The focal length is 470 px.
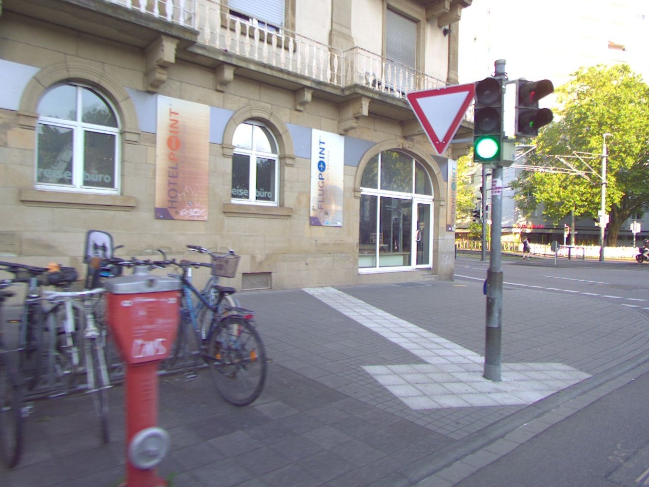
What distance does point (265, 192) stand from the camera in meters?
10.4

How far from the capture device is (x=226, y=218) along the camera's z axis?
373 inches

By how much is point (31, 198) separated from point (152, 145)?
7.31 feet

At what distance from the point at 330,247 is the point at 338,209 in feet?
3.10

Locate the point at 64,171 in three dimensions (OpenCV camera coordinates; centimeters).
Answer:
(-435, -116, 756)

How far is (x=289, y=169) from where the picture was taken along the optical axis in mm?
10580

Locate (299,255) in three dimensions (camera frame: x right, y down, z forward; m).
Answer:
(-0.59, 0.26, 10.84)

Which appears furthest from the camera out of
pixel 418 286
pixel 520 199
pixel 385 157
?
pixel 520 199

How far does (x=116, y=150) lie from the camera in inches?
322

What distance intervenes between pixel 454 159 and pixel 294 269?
66.5m

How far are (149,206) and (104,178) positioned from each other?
884 millimetres

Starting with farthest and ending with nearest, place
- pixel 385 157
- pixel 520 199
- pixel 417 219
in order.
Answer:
pixel 520 199
pixel 417 219
pixel 385 157

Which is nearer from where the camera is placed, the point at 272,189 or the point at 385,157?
the point at 272,189

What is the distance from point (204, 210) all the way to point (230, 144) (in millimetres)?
1404

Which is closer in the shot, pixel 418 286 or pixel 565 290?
pixel 418 286

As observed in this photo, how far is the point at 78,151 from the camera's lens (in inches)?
365

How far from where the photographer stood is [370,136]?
1249 cm

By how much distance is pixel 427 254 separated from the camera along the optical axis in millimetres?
15214

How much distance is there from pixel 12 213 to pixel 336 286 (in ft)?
22.8

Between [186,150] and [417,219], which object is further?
[417,219]

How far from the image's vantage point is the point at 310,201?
11035 millimetres

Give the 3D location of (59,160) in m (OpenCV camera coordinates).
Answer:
(-5.43, -1.62, 9.24)

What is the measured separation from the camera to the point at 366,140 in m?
12.3
